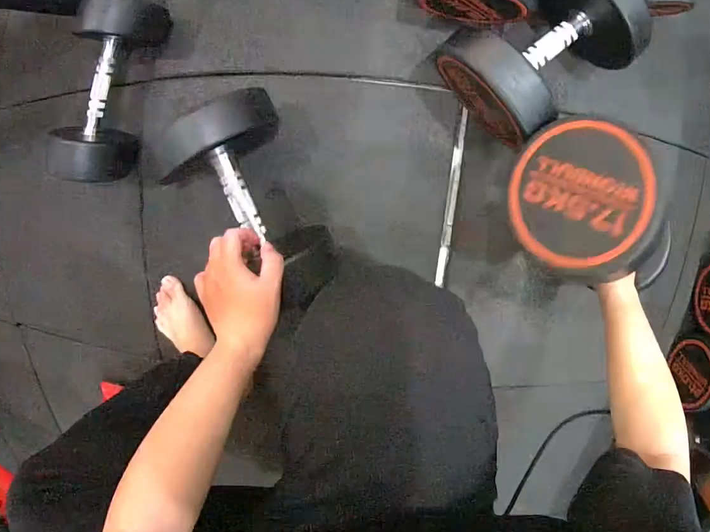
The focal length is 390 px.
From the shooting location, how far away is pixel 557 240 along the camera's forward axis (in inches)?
12.91

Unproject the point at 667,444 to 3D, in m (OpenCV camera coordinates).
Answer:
(0.310, 0.192, 0.271)

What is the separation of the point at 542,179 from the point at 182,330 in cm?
57.3

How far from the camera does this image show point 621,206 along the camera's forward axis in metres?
0.285

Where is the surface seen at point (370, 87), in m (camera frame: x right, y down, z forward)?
(0.016, -0.256, 0.518)

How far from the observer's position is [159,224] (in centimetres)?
59.5

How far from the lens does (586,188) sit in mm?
316

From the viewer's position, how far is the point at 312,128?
0.540 meters

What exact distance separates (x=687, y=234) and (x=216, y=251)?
813mm

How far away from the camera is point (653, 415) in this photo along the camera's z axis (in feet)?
0.981

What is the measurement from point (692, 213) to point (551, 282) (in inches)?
13.55

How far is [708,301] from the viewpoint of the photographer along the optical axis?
54.2 centimetres

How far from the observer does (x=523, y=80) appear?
0.339m

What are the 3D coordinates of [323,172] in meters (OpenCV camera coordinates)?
(-0.047, -0.132, 0.546)

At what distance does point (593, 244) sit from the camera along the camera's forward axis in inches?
11.85

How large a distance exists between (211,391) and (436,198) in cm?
39.5
